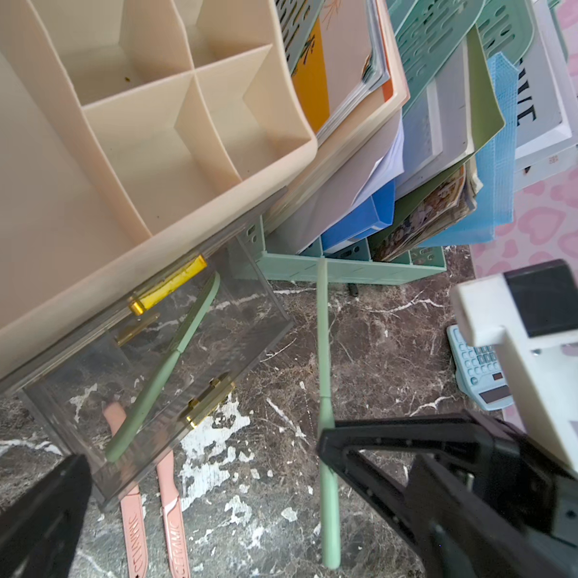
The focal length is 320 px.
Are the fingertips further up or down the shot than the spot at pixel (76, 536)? Up.
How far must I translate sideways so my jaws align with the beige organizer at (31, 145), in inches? Left by 3.6 in.
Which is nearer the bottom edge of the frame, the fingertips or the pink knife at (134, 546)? The pink knife at (134, 546).
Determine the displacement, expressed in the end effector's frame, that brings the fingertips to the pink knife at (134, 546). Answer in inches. Left by 4.3 in, down by 10.5 in, forward by 4.5 in.
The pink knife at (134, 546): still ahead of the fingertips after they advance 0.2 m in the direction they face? No.
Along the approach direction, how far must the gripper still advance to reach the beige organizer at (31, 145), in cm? About 8.6 cm.
